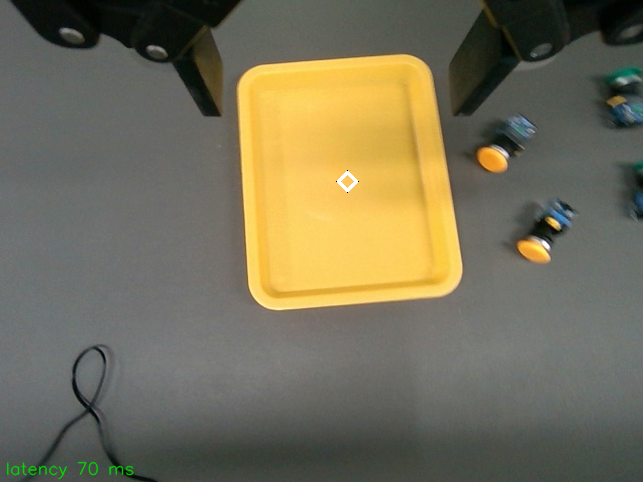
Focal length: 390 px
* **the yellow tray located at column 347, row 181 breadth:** 26.7 cm
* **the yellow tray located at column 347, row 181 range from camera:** 53.2 cm
